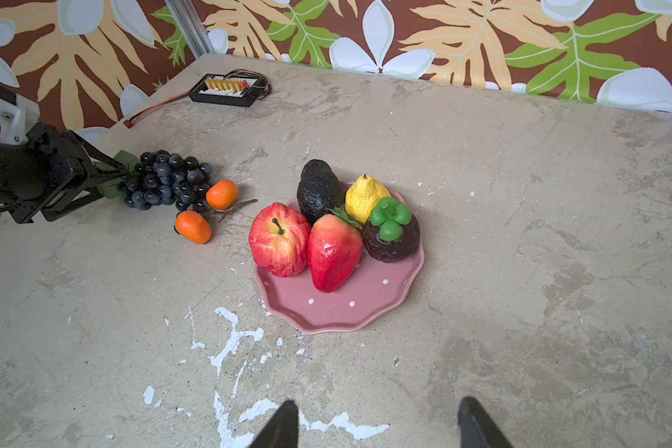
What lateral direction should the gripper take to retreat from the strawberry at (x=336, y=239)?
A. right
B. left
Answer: A
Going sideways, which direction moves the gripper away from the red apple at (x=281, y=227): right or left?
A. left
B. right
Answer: B
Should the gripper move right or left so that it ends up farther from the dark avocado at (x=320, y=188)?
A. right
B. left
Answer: A
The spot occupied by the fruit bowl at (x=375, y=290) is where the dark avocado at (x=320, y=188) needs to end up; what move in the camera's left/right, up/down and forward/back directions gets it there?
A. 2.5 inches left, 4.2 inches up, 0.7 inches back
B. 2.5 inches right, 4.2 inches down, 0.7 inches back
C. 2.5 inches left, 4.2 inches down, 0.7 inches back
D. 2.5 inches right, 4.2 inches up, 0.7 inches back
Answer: B
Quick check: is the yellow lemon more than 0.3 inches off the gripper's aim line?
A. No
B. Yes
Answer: B
